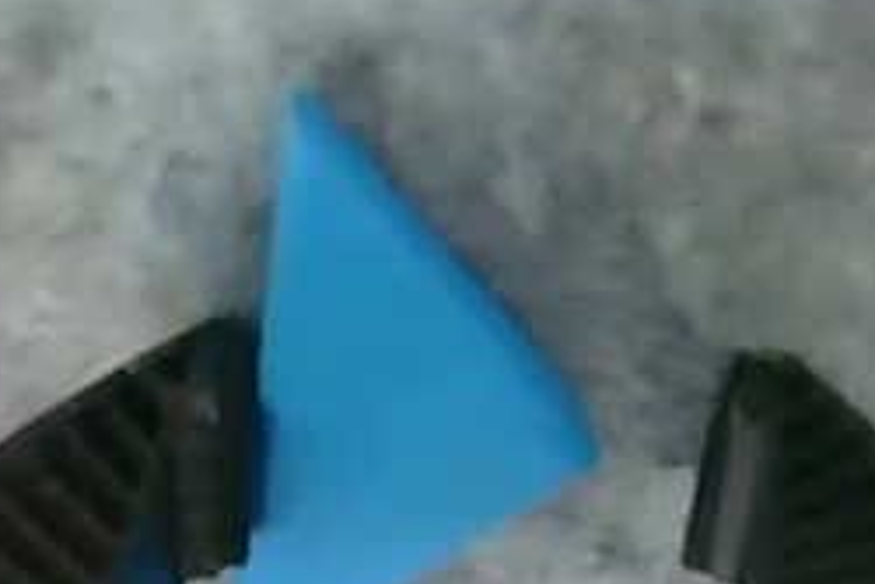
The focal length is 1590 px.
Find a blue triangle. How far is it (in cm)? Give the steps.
Pixel: (390, 403)
Edge pixels: (259, 385), (586, 418)
Size in the image = √((586 - 259)² + (418 - 385)²) = 329 px
Physical size ≈ 2.3 cm
Distance = focal length · physical size / size in the image = 1590 · 2.3 / 329 = 11.1 cm
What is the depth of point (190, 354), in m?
0.110
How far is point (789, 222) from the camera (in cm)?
11.2
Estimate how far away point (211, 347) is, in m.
0.110
